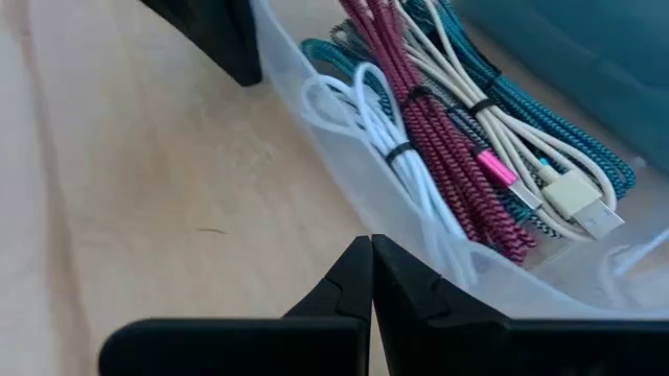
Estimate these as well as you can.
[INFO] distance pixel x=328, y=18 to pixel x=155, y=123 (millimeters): 138
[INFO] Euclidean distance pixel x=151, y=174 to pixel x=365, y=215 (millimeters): 109
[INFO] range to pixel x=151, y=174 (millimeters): 169
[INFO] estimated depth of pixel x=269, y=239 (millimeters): 156
